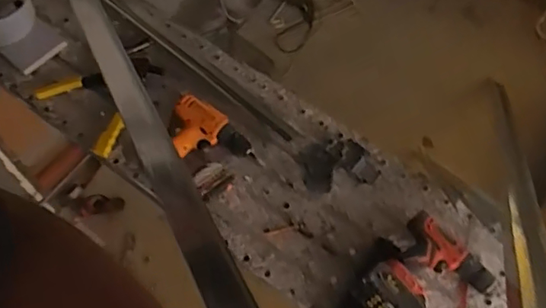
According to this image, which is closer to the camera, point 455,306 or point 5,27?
point 455,306

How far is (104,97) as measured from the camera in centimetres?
123.4

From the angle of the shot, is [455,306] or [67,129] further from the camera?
[67,129]

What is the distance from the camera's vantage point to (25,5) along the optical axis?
1.191m

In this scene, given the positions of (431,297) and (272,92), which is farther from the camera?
(272,92)

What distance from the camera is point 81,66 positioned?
4.172ft

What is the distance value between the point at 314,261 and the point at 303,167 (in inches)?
7.91

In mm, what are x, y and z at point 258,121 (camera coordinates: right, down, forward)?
(-32, -72, 1178)

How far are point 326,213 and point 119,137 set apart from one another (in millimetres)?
468

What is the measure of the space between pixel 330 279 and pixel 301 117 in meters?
0.357

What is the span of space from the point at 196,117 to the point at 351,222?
1.287ft

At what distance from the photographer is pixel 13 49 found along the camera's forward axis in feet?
4.319

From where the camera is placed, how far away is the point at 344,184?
1.116 m

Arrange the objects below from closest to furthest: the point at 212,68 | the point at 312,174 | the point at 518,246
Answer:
the point at 518,246 < the point at 312,174 < the point at 212,68

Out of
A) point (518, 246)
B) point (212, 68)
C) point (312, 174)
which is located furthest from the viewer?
point (212, 68)

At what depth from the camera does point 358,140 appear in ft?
3.722

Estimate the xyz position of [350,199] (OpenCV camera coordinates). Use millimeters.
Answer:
(162, 94, 1110)

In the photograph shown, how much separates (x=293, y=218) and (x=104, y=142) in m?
0.430

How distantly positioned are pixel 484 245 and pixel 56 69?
3.350ft

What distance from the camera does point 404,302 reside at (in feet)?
2.967

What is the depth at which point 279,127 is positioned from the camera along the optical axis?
1.172 meters

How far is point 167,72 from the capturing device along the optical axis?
4.032ft

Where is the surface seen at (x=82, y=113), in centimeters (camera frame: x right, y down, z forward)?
(-43.5, -9.3, 119.1)
